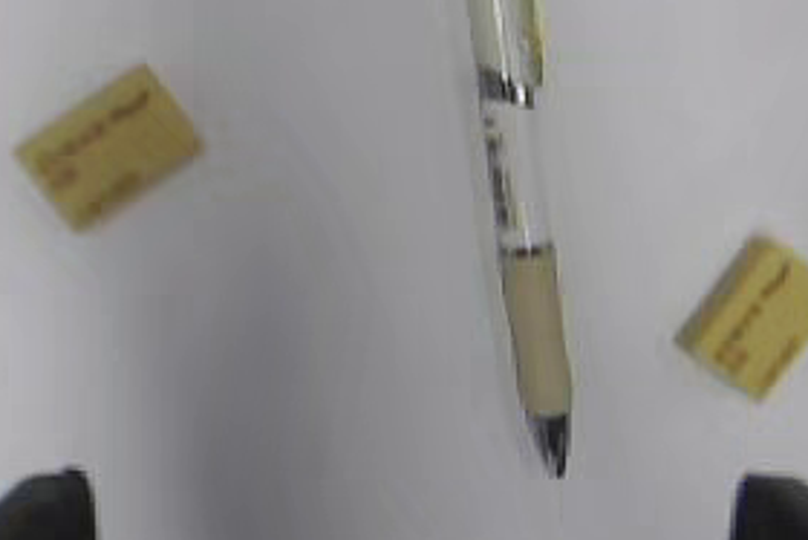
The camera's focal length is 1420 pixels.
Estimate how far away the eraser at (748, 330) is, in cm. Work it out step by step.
True size ~ 3.1 cm
Opposite edges: (716, 374), (802, 261)
Size in the image = sqrt((802 - 716)**2 + (374 - 261)**2) = 142 px
Distance from the camera = focal length * true size / size in the image = 1420 * 3.1 / 142 = 31.0 cm
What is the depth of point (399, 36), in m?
0.301
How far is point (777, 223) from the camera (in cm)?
32.1
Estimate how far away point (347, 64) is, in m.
0.300
